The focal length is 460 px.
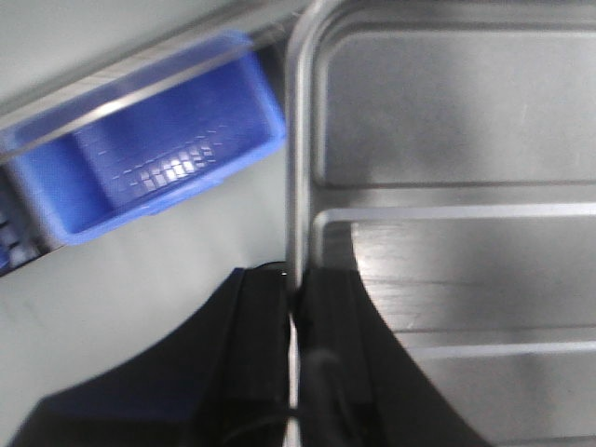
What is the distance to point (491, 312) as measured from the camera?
0.133 meters

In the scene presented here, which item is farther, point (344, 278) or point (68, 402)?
point (344, 278)

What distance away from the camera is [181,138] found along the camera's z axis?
81.3cm

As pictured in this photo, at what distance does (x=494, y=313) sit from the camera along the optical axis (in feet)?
0.435

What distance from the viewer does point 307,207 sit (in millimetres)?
115

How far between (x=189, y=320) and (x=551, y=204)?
99mm

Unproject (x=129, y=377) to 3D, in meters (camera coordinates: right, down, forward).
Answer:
(-0.024, 0.026, 0.070)

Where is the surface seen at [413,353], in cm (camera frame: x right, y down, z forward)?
(3.7, 4.4, 13.4)

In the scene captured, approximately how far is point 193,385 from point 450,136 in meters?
0.086

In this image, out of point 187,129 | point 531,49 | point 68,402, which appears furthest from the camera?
point 187,129

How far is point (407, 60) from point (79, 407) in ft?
0.322

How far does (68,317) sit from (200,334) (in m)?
1.054

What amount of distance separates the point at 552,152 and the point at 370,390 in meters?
0.087

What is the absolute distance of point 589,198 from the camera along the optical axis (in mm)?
124

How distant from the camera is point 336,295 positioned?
0.093 metres

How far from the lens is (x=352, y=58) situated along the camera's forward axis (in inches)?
4.37

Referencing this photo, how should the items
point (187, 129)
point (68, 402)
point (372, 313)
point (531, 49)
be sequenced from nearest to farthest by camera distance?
point (68, 402), point (372, 313), point (531, 49), point (187, 129)

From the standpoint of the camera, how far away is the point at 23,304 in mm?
999

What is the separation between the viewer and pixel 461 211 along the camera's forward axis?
123 millimetres

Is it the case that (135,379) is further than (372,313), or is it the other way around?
(372,313)

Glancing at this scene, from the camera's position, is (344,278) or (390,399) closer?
(390,399)

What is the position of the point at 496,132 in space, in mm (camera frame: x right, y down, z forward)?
(54, -18, 118)

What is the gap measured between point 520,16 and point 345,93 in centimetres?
4.5
